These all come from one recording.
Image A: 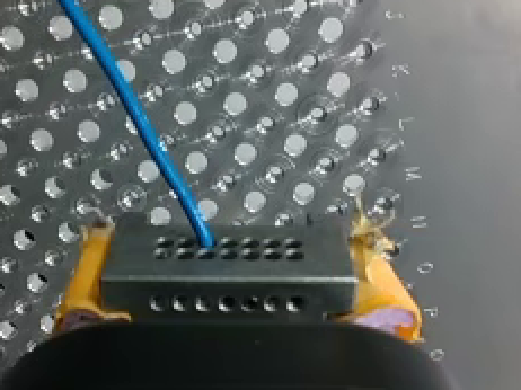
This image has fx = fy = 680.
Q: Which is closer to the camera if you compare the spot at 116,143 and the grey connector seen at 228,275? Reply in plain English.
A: Of the spot at 116,143 and the grey connector seen at 228,275, the shallower in depth is the grey connector seen at 228,275.
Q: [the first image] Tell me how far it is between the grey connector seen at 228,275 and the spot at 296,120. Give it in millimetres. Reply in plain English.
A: Taking depth into account, the grey connector seen at 228,275 and the spot at 296,120 are 177 millimeters apart.
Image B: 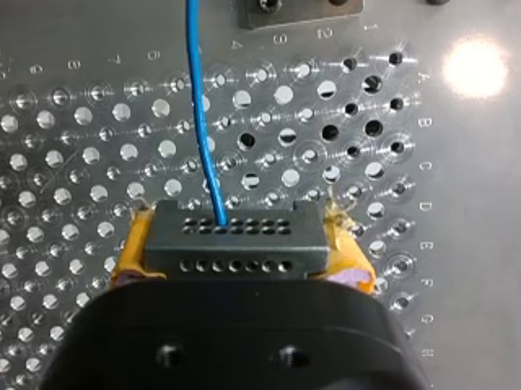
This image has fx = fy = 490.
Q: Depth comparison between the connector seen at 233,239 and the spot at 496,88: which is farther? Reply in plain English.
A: Of the connector seen at 233,239 and the spot at 496,88, the one farther from the camera is the spot at 496,88.
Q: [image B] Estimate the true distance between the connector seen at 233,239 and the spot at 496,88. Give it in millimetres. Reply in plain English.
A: Measured in 3D, the distance from the connector seen at 233,239 to the spot at 496,88 is 185 millimeters.
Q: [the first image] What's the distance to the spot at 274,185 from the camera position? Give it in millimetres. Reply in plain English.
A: The camera sees the spot at 274,185 at a depth of 292 millimeters.
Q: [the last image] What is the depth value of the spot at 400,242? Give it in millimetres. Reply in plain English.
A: The range from the camera to the spot at 400,242 is 268 millimeters.
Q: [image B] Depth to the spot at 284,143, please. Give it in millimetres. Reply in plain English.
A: The camera is separated from the spot at 284,143 by 247 millimeters.
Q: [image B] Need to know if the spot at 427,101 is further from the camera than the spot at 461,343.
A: no
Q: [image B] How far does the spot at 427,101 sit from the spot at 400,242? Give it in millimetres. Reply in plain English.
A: Between the spot at 400,242 and the spot at 427,101, the distance is 76 millimeters.
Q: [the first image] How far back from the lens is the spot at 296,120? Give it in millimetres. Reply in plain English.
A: The range from the camera to the spot at 296,120 is 281 millimeters.
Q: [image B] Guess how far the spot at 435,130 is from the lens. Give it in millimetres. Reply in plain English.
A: The spot at 435,130 has a depth from the camera of 248 millimeters.
